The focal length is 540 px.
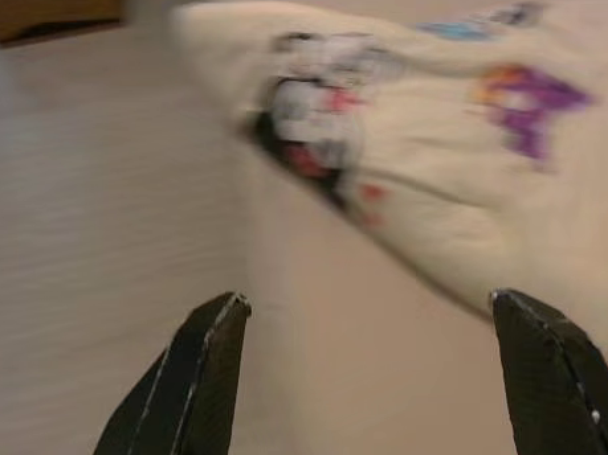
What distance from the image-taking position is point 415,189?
0.522 meters

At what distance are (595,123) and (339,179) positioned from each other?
0.855 ft

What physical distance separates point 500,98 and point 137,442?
0.556 metres

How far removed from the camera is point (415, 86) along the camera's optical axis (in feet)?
1.851

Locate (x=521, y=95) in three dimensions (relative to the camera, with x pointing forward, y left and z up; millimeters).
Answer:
(554, -224, 135)

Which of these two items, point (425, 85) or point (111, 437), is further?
point (425, 85)

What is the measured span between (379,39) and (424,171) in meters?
0.156

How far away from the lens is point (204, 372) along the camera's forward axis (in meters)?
0.080

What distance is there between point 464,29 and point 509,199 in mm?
314

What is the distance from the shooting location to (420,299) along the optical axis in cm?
56.0

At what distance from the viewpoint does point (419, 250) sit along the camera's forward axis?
0.532 m

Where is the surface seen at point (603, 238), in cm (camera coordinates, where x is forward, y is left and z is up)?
(45.3, -25.7, -1.0)

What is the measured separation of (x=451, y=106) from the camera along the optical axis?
55.1 centimetres

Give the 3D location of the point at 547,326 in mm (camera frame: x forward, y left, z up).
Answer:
(84, -39, -16)

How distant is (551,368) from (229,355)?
0.172 feet

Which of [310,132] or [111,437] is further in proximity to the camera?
[310,132]

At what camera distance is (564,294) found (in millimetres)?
443

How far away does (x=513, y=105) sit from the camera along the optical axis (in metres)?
0.550

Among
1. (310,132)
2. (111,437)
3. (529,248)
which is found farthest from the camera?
(310,132)

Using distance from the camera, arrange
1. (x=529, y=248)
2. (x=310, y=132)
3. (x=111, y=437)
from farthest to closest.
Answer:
(x=310, y=132)
(x=529, y=248)
(x=111, y=437)

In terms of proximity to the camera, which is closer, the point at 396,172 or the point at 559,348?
the point at 559,348

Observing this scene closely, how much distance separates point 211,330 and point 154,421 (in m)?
0.020

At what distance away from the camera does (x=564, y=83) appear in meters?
0.556
